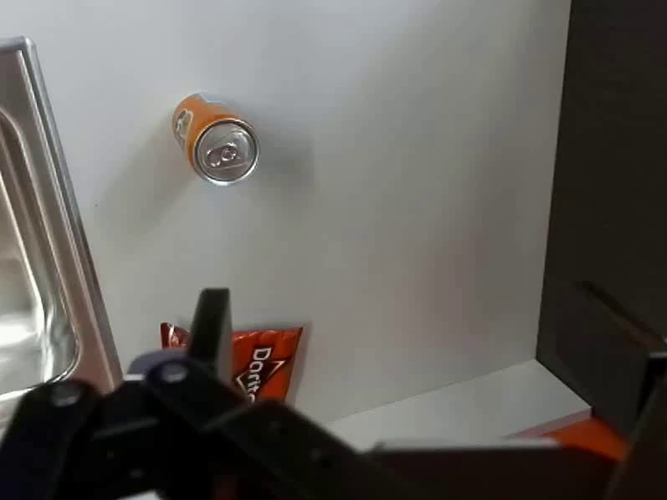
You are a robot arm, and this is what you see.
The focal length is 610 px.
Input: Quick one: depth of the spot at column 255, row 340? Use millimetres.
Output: Close to 638 millimetres.
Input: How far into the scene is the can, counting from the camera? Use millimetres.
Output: Its depth is about 467 millimetres.
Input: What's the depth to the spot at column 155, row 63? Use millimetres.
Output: Approximately 513 millimetres.
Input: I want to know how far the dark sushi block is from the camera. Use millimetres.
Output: I can't answer that: there isn't a dark sushi block in the photo.
